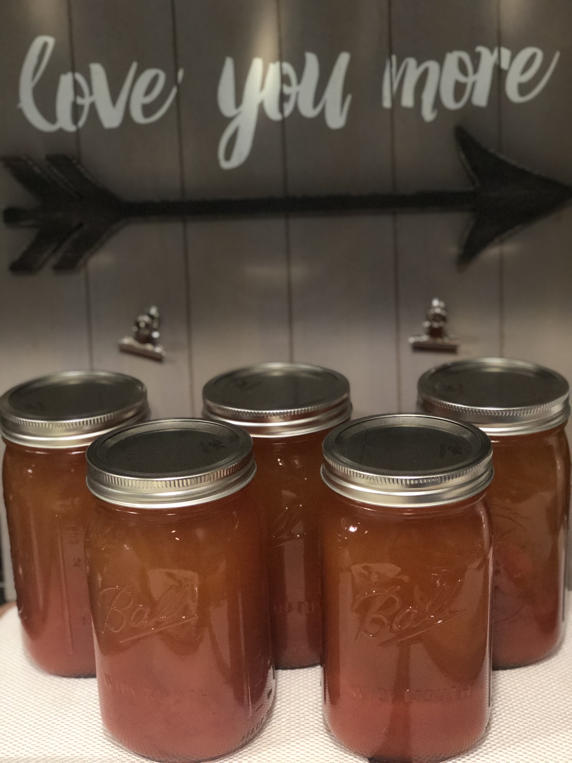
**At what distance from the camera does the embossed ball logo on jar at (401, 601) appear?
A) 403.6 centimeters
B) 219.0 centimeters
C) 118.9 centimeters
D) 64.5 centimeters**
D

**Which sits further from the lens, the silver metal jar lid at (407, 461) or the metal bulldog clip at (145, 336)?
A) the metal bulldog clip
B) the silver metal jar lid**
A

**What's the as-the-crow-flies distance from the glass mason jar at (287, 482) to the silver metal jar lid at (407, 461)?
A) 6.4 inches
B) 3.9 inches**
B

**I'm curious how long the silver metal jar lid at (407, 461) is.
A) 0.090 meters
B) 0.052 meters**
A

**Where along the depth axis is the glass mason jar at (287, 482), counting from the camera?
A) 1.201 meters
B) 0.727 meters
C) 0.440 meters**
B

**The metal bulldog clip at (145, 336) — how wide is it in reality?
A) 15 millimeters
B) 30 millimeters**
B

